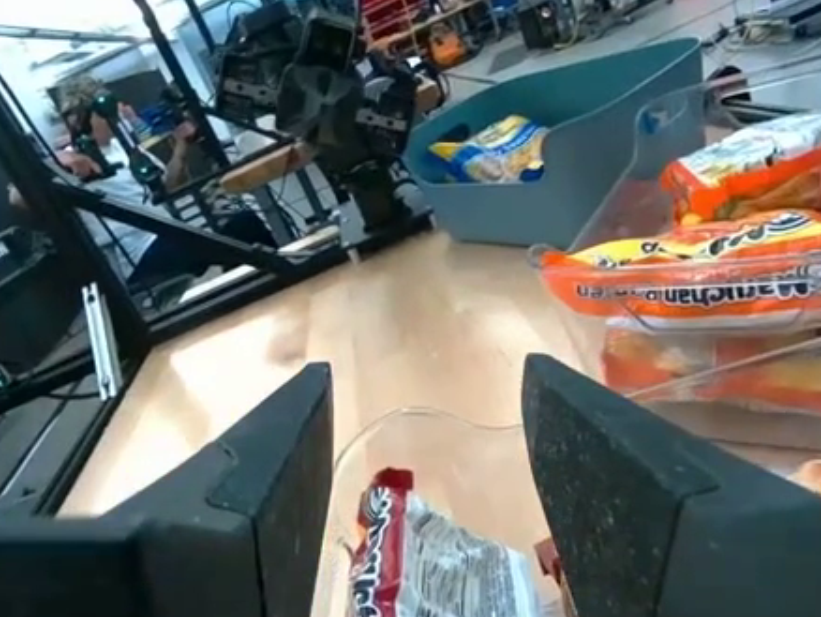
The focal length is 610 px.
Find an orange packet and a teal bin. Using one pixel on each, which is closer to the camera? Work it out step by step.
Orange packet: pixel (780, 270), depth ≈ 22.5 cm
Teal bin: pixel (593, 164), depth ≈ 45.9 cm
Compare the depths: 22.5 < 45.9
Closer: orange packet
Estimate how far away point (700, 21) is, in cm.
460.5
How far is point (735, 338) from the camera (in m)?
0.256
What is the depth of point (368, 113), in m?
0.605
